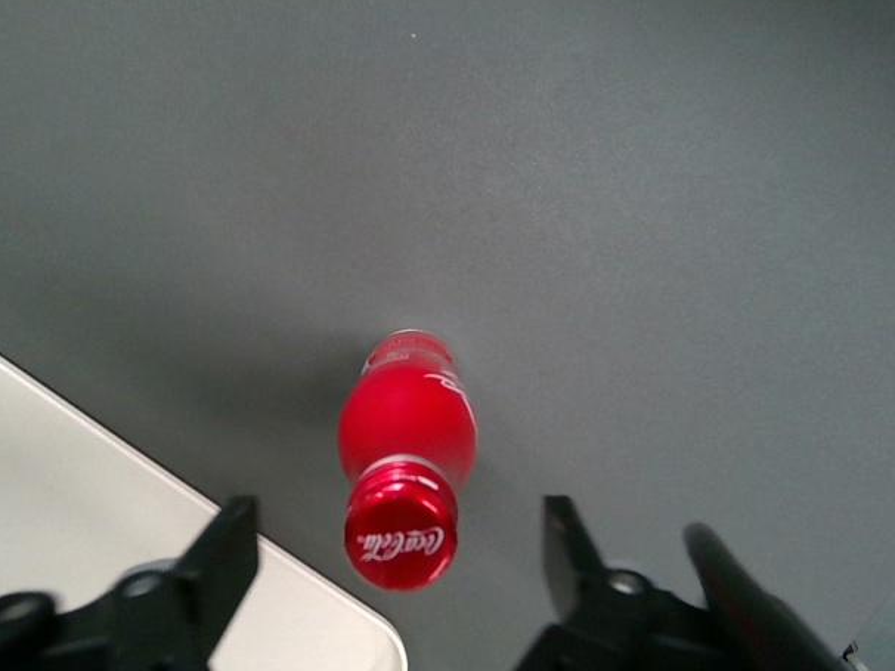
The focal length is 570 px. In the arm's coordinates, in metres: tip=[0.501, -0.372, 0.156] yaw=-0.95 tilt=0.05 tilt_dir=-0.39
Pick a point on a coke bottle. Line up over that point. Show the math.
Coke bottle: pixel (406, 430)
Spot straight below the gripper: (393, 512)
Error right in the picture ≈ 0.005 m
Error up in the picture ≈ 0.020 m
Picture right, in the arm's axes = (cos(yaw), sin(yaw)) = (cos(-0.95), sin(-0.95)) = (0.582, -0.813)
Picture up, in the arm's axes = (-sin(yaw), cos(yaw)) = (0.813, 0.582)
Move = error right × picture right + error up × picture up = 0.005 × (0.582, -0.813) + 0.020 × (0.813, 0.582) = (0.019, 0.008) m
Target = tip + move = (0.501, -0.372) + (0.019, 0.008) = (0.520, -0.364) m
Length of the move = √(0.019² + 0.008²) = 0.021 m
Lined up to begin with (within 0.02 m)? 0.021 ≥ 0.02, so no
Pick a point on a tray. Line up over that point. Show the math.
Tray: pixel (84, 507)
Spot straight below the gripper: (393, 512)
Error right in the picture ≈ -0.171 m
Error up in the picture ≈ -0.059 m
Picture right, in the arm's axes = (cos(yaw), sin(yaw)) = (cos(-0.95), sin(-0.95)) = (0.582, -0.813)
Picture up, in the arm's axes = (-sin(yaw), cos(yaw)) = (0.813, 0.582)
Move = error right × picture right + error up × picture up = -0.171 × (0.582, -0.813) + (-0.059) × (0.813, 0.582) = (-0.147, 0.105) m
Target = tip + move = (0.501, -0.372) + (-0.147, 0.105) = (0.354, -0.267) m
Length of the move = √((-0.147)² + 0.105²) = 0.181 m
Lined up to begin with (within 0.02 m)? 0.181 ≥ 0.02, so no
